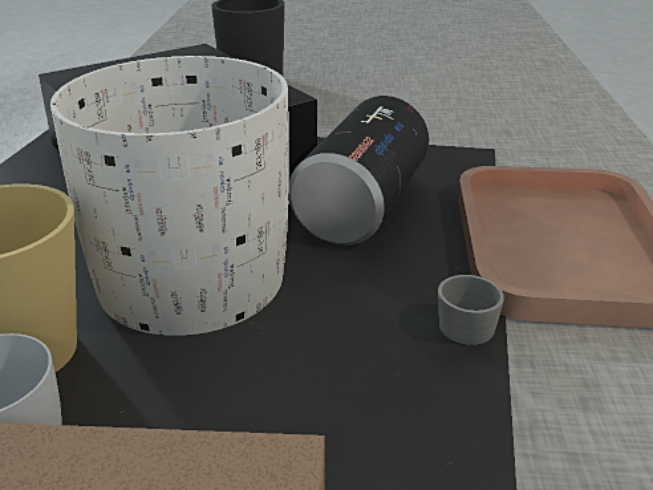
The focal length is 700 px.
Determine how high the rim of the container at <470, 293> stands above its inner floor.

roughly 2.0 cm

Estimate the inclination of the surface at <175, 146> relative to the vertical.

roughly 0 deg

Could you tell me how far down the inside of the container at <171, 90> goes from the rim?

roughly 11.6 cm

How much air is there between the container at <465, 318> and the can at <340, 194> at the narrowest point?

roughly 6.8 cm

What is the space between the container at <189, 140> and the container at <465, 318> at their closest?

roughly 9.2 cm

